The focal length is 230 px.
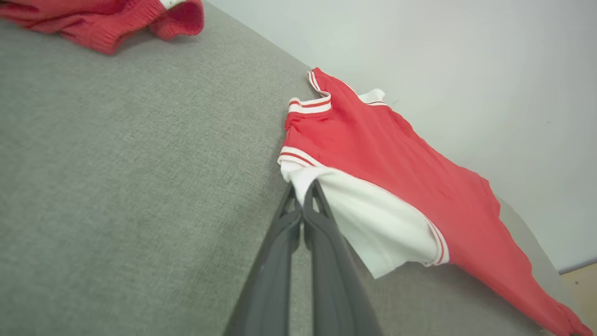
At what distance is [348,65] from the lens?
565 millimetres

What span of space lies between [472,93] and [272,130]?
24.02 inches

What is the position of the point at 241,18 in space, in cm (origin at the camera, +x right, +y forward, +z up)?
(-13.4, 52.4, 37.7)

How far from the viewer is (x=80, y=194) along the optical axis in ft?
0.41

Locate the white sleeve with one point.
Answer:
(373,224)

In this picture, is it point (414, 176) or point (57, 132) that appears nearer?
point (57, 132)

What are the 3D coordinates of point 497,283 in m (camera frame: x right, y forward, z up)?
(0.221, 0.241, -0.116)

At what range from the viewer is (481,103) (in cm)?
58.2

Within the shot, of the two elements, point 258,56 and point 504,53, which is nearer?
point 258,56

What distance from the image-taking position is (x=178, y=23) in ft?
0.74

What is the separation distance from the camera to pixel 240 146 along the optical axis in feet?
0.65

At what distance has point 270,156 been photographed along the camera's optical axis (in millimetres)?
207

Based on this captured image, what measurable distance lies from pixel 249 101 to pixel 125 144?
0.402ft

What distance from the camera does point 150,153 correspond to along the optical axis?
0.16 m

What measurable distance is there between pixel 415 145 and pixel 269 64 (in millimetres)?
264

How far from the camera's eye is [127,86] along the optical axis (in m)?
0.18

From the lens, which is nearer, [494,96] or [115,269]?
[115,269]

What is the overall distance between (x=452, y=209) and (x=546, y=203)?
79.5cm
